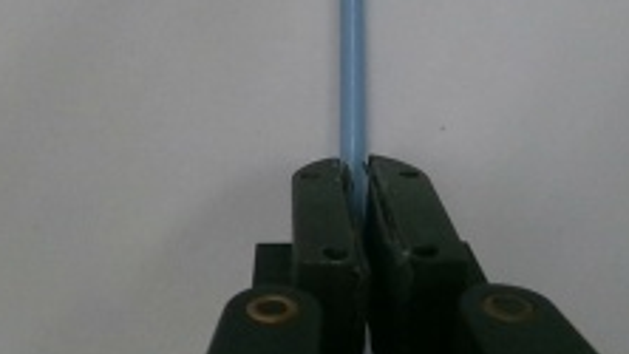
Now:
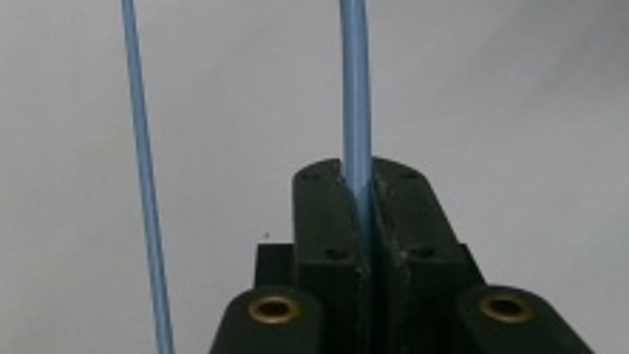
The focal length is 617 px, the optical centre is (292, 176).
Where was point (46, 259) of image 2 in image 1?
out of view
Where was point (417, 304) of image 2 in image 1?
on the gripper
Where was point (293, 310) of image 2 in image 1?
on the gripper
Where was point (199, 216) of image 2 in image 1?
out of view
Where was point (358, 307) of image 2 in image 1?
on the gripper
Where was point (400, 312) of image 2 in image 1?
on the gripper
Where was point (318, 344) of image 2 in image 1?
on the gripper
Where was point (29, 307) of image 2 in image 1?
out of view
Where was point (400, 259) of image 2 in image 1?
on the gripper
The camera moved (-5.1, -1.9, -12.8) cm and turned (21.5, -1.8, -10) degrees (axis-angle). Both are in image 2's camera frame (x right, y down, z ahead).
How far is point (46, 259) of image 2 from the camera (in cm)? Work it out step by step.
Match in image 1: out of view, so can't triangulate
Depth ≈ 25.7 cm
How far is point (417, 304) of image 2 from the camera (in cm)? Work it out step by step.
Match in image 1: it moves with the camera, so can't triangulate
Depth ≈ 7.9 cm
